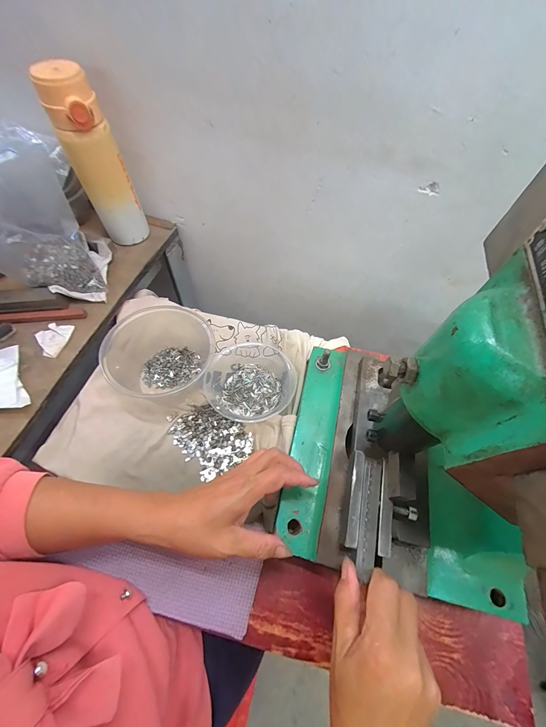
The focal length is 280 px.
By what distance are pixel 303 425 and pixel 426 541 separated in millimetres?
168

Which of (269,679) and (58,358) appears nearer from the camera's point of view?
(58,358)

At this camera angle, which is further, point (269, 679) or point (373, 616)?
point (269, 679)

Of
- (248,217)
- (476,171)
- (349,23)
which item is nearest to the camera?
(349,23)

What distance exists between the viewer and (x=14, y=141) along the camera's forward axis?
1.488 ft

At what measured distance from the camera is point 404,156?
347 millimetres

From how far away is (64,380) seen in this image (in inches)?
15.98

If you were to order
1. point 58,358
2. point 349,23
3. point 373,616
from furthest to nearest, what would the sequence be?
point 58,358 > point 349,23 > point 373,616

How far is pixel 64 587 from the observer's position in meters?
0.225

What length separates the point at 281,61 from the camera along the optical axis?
0.300 meters

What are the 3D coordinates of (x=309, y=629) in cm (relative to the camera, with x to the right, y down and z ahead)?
(4.0, 28.9, 30.9)

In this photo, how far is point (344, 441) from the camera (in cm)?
33.8

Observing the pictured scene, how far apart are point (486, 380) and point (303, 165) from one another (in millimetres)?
395

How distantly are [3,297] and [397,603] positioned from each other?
587 mm

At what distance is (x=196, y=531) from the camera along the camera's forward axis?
235mm

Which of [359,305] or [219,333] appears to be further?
[359,305]

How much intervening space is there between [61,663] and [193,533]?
0.118 m

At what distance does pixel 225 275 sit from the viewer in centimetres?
62.8

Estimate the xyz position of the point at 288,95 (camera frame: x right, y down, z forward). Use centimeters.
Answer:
(1.8, -30.7, 32.5)

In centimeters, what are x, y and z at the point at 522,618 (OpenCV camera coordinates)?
(24.2, 24.7, 27.6)

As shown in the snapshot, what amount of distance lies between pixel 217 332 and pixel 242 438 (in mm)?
192

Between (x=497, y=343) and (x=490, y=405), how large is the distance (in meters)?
0.032

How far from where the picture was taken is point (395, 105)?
1.016ft
